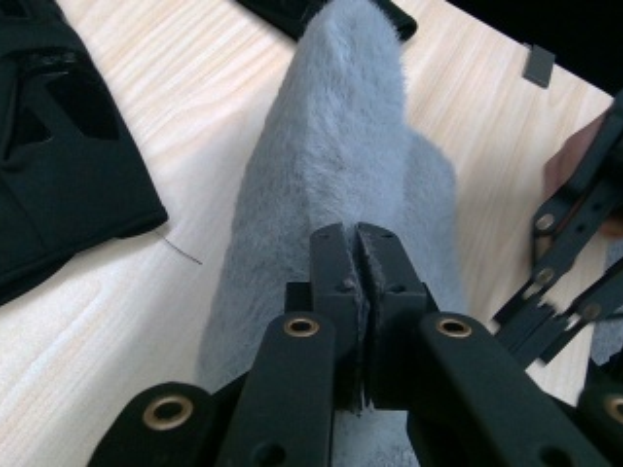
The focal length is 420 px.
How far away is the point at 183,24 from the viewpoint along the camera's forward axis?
276 millimetres

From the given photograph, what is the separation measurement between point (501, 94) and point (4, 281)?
1.076ft

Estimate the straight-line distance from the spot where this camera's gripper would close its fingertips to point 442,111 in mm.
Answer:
219

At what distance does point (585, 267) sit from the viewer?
0.260 meters

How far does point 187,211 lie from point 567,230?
0.571 ft

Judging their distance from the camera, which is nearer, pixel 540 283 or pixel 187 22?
pixel 540 283

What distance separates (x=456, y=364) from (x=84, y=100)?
22.1 centimetres

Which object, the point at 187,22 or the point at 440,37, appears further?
the point at 440,37

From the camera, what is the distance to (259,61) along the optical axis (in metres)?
0.277

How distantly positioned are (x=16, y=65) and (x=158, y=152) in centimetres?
8.2

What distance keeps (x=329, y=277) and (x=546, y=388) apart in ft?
0.618

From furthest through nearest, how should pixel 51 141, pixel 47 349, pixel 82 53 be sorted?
pixel 82 53, pixel 51 141, pixel 47 349

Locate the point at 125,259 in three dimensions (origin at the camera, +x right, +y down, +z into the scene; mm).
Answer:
(-87, 12, 197)

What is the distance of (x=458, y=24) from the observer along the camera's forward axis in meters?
0.342

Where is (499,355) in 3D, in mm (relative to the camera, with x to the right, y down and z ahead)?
(29, 19, 64)

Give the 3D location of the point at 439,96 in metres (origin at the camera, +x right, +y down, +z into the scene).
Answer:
(0.091, -0.098, 0.300)

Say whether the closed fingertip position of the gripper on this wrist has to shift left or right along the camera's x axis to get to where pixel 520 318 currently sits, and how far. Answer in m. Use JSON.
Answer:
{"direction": "right", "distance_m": 0.077}

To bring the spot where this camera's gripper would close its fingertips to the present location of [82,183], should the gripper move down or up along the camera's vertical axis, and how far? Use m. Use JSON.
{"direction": "up", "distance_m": 0.030}

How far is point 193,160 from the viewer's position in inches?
9.07

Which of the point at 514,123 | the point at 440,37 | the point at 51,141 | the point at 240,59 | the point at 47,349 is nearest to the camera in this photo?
the point at 47,349

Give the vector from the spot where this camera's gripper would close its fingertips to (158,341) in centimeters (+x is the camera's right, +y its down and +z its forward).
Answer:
(-7.7, 4.0, 7.2)

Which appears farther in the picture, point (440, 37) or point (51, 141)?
point (440, 37)

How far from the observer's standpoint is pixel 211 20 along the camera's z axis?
28.4 centimetres

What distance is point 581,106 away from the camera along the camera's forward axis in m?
0.332

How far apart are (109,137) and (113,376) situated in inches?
4.44

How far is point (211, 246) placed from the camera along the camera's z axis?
0.689ft

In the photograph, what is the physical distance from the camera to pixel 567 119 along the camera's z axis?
32.0 centimetres
